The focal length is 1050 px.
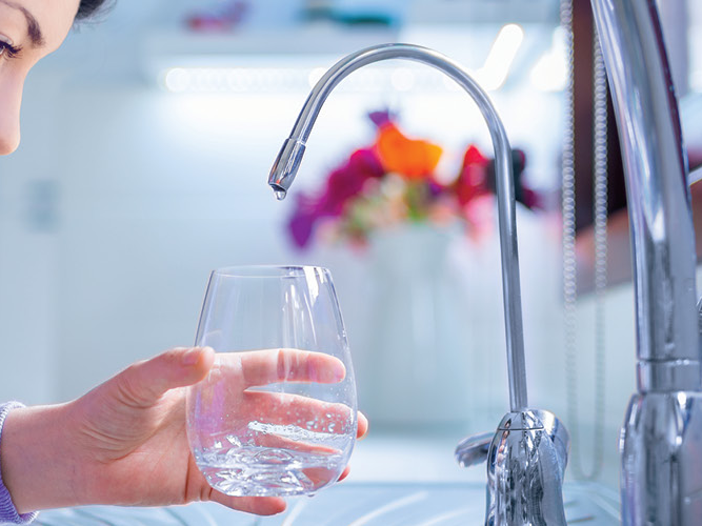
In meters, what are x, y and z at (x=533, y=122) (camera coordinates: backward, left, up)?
(-2.11, -0.36, 0.28)

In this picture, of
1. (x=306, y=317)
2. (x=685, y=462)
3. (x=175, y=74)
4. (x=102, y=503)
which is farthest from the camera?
(x=175, y=74)

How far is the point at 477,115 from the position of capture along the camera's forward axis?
95.1 inches

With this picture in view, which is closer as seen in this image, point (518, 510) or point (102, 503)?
point (518, 510)

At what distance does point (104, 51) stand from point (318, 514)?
1.57 meters

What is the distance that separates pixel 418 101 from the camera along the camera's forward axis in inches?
95.0

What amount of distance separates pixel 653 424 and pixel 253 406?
24 cm

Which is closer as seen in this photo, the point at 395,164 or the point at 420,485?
the point at 420,485

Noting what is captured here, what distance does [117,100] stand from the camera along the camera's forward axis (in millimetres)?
2438

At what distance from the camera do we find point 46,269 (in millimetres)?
2413

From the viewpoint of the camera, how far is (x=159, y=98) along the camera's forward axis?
2462 millimetres

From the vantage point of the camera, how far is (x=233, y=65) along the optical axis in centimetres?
221

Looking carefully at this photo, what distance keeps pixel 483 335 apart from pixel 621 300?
36.6 inches

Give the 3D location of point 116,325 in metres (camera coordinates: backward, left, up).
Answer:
(-2.44, 0.55, -0.15)

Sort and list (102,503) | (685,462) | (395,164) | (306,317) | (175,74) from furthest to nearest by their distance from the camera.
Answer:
(175,74)
(395,164)
(102,503)
(306,317)
(685,462)

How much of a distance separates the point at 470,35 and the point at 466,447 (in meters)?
1.54

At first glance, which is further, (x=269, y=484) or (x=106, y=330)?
(x=106, y=330)

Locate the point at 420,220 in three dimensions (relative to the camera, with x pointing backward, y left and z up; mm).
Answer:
(-1701, -112, 69)

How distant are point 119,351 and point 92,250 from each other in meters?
0.25

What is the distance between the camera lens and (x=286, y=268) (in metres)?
0.57

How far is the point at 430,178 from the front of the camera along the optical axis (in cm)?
168

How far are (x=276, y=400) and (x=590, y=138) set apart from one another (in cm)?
128

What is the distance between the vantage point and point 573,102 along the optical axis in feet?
5.76
